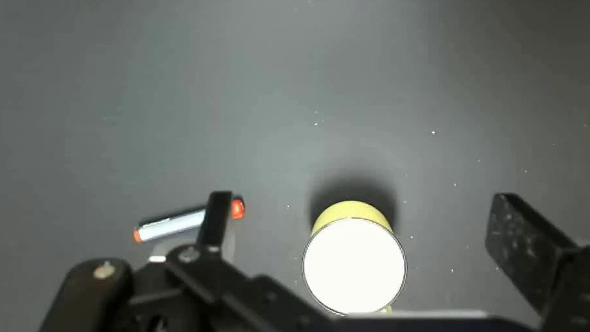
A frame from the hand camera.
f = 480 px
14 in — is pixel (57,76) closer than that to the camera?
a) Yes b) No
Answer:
b)
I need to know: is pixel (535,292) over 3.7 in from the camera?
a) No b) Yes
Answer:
b)
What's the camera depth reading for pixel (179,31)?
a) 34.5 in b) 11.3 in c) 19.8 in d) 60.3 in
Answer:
c)
